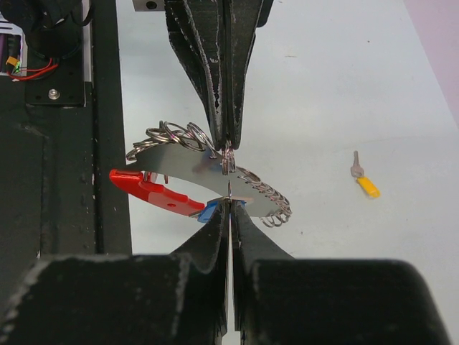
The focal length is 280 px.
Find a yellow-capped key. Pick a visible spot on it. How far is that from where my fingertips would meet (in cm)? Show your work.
Where the fingertips would meet: pixel (230, 205), depth ≈ 14.9 cm
Yellow-capped key: pixel (357, 172), depth ≈ 49.7 cm
Forward = object depth - fingertip depth = 49.7 - 14.9 = 34.8 cm
Right of the fingertips ≈ 22.3 cm
Down from the fingertips ≈ -1.9 cm
Total distance = √(forward² + right² + down²) = √(34.8² + 22.3² + (-1.9)²) = 41.4 cm
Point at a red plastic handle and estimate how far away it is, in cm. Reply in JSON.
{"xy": [131, 182], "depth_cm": 17.5}
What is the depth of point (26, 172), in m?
0.349
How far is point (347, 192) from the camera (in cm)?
47.9
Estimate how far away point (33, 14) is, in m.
0.308
